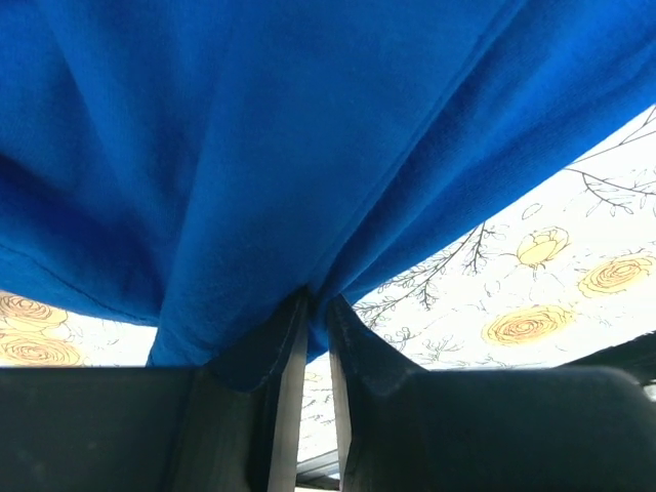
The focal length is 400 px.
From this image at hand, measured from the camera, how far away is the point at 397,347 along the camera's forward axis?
186mm

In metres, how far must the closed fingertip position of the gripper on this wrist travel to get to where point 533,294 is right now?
0.084

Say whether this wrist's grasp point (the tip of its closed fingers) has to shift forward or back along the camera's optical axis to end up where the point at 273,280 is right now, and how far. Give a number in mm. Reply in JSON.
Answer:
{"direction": "back", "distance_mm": 20}

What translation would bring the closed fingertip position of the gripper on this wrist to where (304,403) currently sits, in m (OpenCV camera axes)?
(-0.008, 0.074, 0.092)

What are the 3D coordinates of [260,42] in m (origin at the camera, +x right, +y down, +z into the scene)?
(-0.013, -0.044, 0.085)

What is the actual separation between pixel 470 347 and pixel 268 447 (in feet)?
0.501

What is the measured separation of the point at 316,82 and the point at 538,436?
0.081m

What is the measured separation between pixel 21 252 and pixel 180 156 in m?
0.063

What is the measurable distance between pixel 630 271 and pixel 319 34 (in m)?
0.138

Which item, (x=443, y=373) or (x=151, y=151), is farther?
(x=151, y=151)

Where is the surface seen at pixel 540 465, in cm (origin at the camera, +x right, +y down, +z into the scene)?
(1.6, 1.6, 2.9)

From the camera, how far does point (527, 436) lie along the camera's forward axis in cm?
3.0

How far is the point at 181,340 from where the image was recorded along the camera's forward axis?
144 millimetres

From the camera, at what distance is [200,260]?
0.127 meters

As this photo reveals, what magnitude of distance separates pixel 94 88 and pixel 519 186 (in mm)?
112

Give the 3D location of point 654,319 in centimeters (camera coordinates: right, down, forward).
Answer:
(14.5, 3.0, 17.2)

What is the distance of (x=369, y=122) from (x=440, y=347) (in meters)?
0.127

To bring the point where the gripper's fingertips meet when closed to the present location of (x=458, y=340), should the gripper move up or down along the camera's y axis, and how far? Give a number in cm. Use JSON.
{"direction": "down", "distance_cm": 2.4}

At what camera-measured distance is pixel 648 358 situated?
197mm

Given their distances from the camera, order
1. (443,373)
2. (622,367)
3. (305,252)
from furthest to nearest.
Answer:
(622,367) > (305,252) > (443,373)

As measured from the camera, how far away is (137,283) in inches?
5.49

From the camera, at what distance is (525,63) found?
89 mm

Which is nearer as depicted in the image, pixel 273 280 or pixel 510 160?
pixel 510 160

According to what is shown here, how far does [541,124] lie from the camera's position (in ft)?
0.335

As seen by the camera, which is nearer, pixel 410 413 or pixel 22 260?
pixel 410 413

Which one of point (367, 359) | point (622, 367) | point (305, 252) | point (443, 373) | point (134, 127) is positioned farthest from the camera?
point (622, 367)

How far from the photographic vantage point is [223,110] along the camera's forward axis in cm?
9.7
